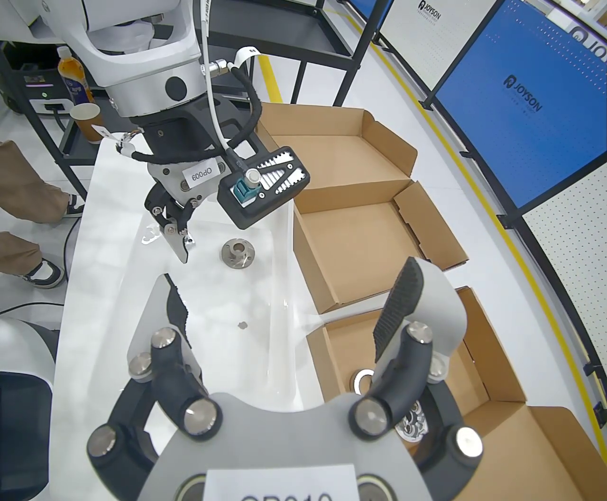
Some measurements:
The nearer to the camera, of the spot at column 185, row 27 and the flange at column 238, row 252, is the spot at column 185, row 27.
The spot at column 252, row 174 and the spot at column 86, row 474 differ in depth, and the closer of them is the spot at column 252, row 174.
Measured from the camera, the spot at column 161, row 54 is 144 millimetres away.
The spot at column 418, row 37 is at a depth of 1890 millimetres.
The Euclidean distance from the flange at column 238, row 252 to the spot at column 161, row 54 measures 273 millimetres.
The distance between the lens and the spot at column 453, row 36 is 1616 millimetres.
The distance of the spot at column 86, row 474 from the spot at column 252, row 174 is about 366 millimetres.
